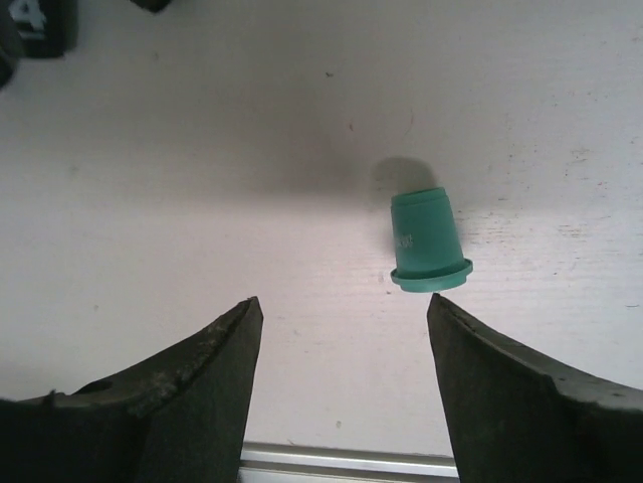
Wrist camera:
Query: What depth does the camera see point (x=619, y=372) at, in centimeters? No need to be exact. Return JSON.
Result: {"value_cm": 20}
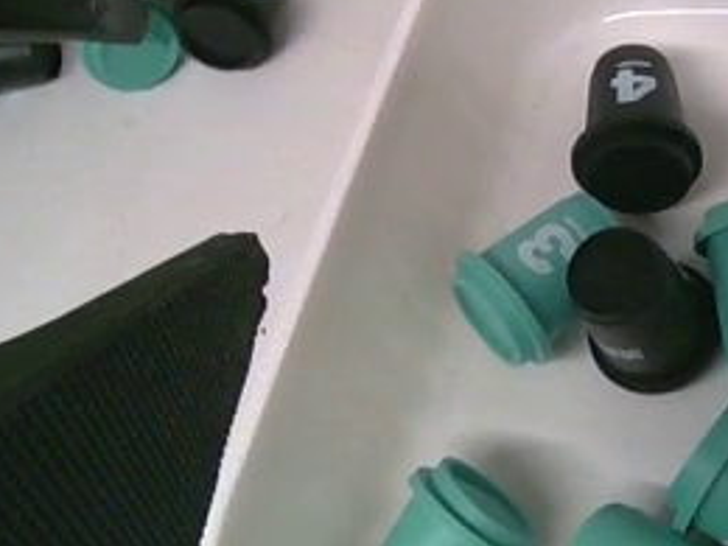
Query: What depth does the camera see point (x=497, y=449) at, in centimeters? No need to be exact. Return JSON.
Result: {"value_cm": 30}
